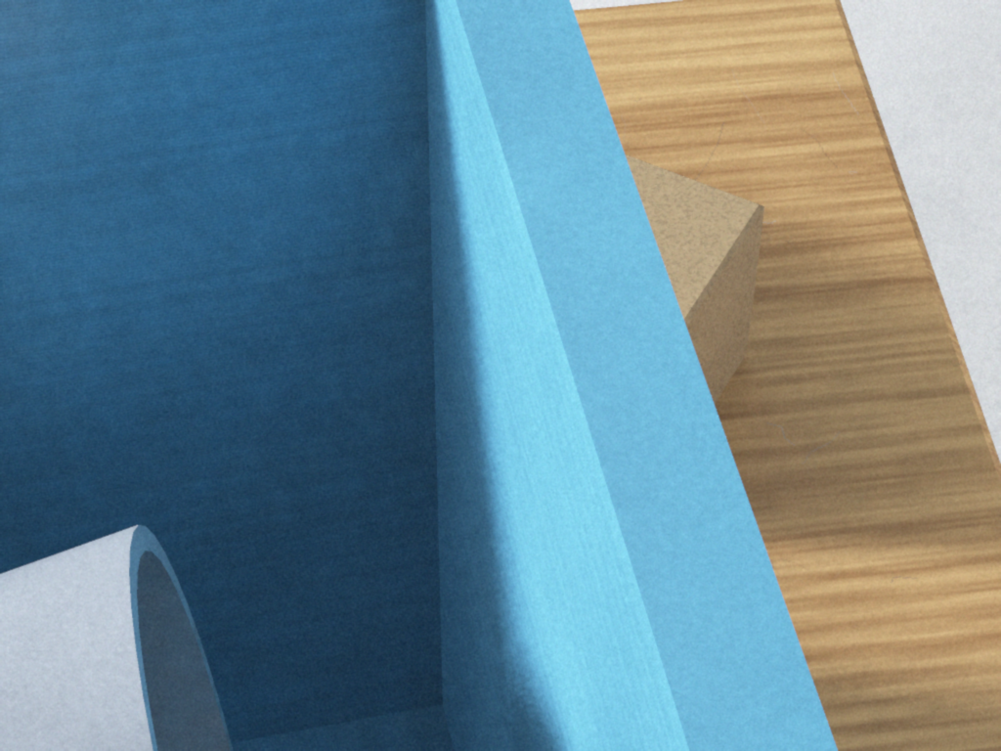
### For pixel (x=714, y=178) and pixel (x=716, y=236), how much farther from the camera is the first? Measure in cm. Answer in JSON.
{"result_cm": 6.6}

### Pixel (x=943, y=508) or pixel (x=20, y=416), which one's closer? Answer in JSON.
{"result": "pixel (x=20, y=416)"}

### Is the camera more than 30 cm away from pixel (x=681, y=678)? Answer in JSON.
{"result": false}

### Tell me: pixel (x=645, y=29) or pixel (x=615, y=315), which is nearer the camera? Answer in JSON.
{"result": "pixel (x=615, y=315)"}

